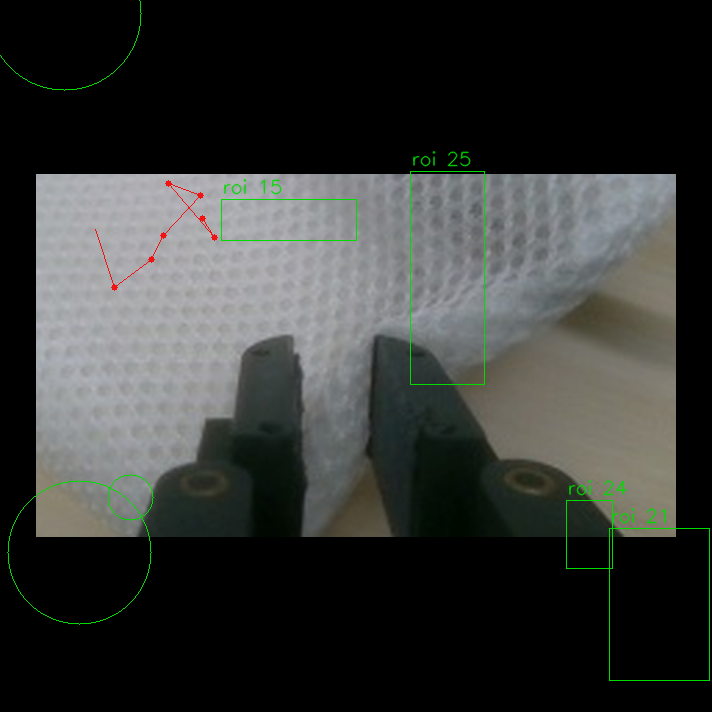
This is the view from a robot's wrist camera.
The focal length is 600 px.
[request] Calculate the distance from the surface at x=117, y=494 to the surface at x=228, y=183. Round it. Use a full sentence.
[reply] The surface at x=228, y=183 lies at a distance from the surface at x=117, y=494 of about 7 cm.
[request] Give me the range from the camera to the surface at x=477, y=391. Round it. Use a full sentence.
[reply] Relative to the camera, the surface at x=477, y=391 sits at a depth of 14 cm.
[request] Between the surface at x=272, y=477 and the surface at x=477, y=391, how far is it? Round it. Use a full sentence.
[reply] Taking depth into account, the surface at x=477, y=391 and the surface at x=272, y=477 are 7 cm apart.
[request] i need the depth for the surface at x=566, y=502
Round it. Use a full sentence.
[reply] From where the picture was taken, the surface at x=566, y=502 is about 7 cm away.
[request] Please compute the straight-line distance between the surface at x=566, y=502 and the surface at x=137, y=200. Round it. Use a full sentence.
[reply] The surface at x=137, y=200 lies at a distance from the surface at x=566, y=502 of about 11 cm.
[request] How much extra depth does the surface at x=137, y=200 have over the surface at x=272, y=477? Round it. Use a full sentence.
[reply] The range offset of the surface at x=137, y=200 beyond the surface at x=272, y=477 is 6 cm.
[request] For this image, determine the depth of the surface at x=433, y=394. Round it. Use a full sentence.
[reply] From where the picture was taken, the surface at x=433, y=394 is about 9 cm away.
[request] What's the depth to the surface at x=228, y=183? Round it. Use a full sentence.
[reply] The scene depth at the surface at x=228, y=183 is 14 cm.
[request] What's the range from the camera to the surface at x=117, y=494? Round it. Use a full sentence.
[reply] From the lens, the surface at x=117, y=494 is about 11 cm away.
